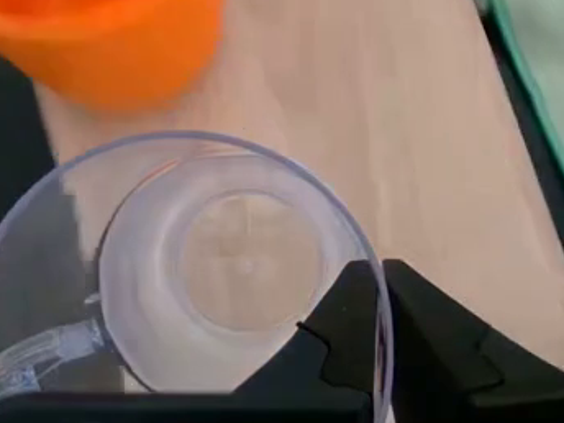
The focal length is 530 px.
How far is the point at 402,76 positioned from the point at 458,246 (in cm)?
8.0

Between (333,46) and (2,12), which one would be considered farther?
(333,46)

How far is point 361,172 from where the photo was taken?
0.755 ft

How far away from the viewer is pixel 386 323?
8.9 centimetres

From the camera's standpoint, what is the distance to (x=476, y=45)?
237 mm

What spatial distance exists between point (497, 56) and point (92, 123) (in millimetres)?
212

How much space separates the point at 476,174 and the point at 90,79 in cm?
16.2

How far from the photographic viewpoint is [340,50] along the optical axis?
23.4cm

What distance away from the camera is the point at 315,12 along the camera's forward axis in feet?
0.769

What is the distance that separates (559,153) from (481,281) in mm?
99

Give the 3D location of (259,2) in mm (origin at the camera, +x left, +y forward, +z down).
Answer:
(9, 233, -93)

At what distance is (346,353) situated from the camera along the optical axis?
6.7 centimetres

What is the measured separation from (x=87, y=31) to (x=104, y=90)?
1.93 inches

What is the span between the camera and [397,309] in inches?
3.30

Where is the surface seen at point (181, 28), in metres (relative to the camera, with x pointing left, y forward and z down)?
(0.031, 0.166, -0.057)

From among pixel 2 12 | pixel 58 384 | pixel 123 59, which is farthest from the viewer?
pixel 2 12

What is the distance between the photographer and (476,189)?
0.232 m

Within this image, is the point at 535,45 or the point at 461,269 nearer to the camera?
the point at 461,269

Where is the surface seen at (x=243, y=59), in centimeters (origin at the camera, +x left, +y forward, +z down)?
(1.6, 23.1, -6.6)

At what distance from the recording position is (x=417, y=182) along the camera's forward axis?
23.1cm

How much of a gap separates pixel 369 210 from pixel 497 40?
0.135 metres

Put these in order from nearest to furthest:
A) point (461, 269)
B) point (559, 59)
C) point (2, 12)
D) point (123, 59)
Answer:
point (123, 59) < point (2, 12) < point (461, 269) < point (559, 59)

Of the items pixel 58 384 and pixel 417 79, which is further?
pixel 417 79
